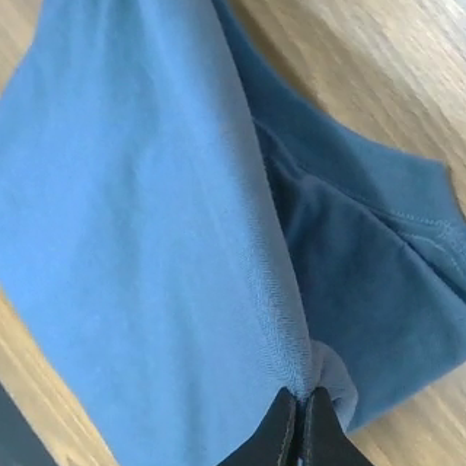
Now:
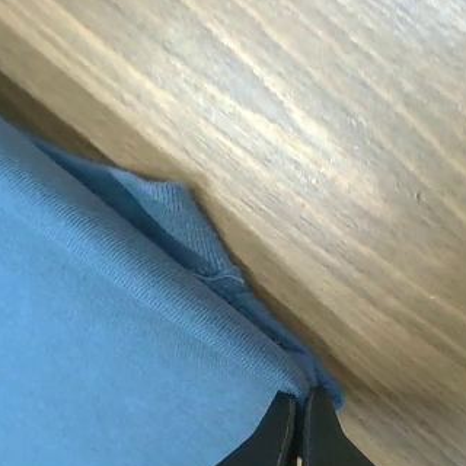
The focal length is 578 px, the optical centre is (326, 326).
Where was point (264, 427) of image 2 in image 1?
on the gripper
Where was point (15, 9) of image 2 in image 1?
out of view
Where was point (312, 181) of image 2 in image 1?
out of view
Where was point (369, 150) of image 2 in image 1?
out of view
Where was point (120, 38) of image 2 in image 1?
out of view
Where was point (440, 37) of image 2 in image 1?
out of view
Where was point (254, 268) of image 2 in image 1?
out of view
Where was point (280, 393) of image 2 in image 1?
on the gripper
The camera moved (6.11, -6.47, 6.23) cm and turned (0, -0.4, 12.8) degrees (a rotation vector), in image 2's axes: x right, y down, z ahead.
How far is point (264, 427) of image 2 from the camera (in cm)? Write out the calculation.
Match in image 1: it moves with the camera, so can't triangulate
Estimated depth ≈ 11.6 cm
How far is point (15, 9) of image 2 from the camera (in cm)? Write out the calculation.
Match in image 1: out of view, so can't triangulate
Estimated depth ≈ 14.7 cm
